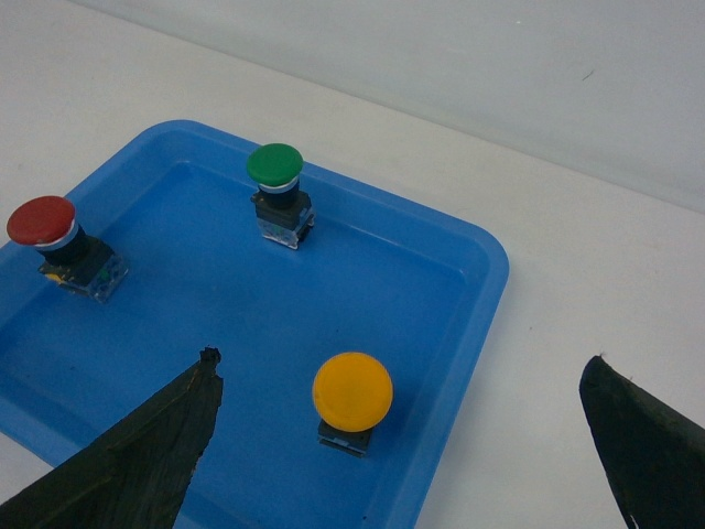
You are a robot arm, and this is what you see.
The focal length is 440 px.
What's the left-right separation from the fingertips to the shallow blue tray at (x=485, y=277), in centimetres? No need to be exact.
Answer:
right: 7
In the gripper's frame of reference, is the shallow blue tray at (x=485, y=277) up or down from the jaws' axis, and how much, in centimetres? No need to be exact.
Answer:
down: 8
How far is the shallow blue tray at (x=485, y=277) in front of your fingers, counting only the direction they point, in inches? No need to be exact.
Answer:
7
